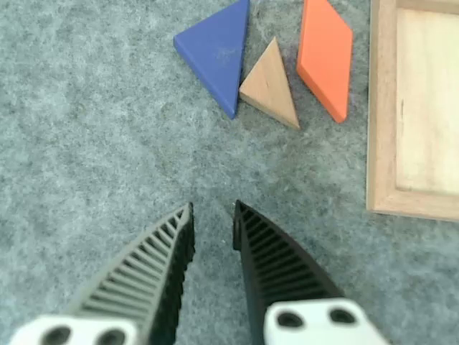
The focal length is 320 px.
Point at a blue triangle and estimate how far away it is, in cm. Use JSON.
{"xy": [219, 50], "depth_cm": 15.8}
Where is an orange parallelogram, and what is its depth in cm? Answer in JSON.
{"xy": [325, 53], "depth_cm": 15.6}
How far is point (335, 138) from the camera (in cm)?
16.0
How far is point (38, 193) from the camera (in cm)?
15.0
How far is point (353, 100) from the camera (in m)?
0.165
